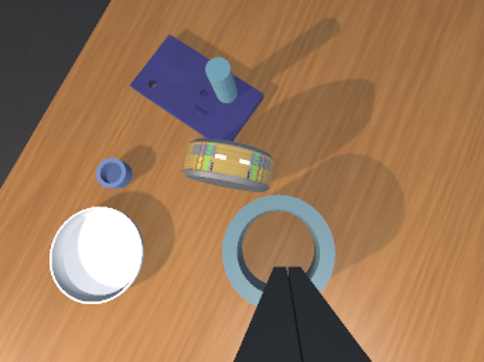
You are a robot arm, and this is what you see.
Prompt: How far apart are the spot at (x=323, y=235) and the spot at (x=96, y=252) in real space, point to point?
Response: 238 mm.

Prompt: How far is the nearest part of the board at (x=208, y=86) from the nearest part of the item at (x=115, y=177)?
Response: 73 mm.

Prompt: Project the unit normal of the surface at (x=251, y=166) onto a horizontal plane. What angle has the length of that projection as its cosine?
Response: 54°.

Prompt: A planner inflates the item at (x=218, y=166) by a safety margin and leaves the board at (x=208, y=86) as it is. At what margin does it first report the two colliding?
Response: 5 mm.

